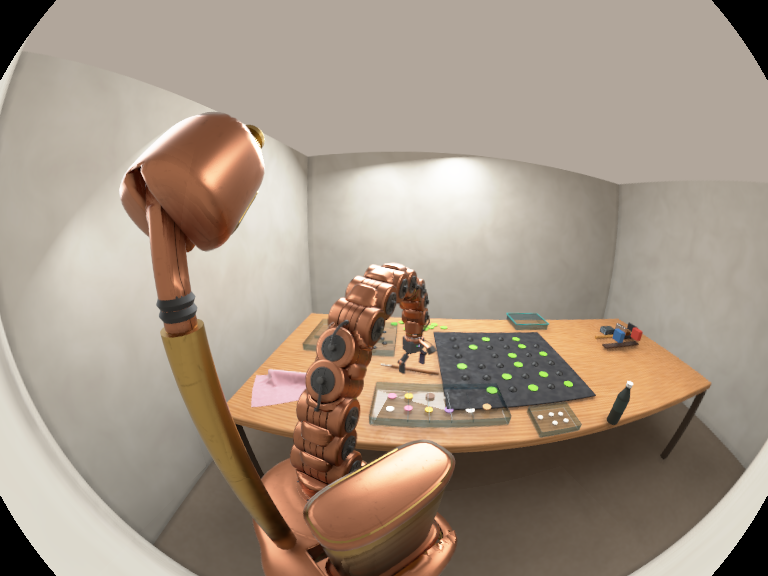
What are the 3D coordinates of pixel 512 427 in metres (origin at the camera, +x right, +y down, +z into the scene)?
(0.544, 0.590, 0.913)

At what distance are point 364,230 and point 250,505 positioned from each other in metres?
3.064

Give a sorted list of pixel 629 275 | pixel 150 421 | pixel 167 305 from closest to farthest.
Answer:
pixel 167 305 < pixel 150 421 < pixel 629 275

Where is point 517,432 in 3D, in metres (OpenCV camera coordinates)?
(0.554, 0.599, 0.879)

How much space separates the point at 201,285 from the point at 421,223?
2439mm

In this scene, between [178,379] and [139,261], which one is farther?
[139,261]

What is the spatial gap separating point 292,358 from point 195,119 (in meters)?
1.493

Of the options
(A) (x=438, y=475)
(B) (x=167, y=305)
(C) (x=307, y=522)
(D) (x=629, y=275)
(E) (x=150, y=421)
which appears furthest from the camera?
(D) (x=629, y=275)

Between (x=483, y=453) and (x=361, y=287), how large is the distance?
169.0cm

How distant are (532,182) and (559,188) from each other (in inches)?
16.69

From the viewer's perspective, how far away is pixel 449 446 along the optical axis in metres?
0.860

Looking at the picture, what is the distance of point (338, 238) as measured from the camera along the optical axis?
10.522ft

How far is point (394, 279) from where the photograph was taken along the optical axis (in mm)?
609

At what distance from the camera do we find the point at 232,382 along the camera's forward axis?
66.65 inches

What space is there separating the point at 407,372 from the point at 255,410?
808mm

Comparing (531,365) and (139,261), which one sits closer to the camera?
(139,261)

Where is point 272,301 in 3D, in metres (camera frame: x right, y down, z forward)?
(-1.078, 0.131, 2.386)

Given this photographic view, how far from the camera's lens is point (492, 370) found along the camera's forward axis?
133.2cm

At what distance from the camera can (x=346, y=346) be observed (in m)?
0.499

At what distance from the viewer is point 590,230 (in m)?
2.817

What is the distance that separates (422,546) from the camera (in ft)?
1.298

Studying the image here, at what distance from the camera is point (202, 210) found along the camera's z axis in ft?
0.561

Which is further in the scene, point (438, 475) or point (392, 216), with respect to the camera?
point (392, 216)
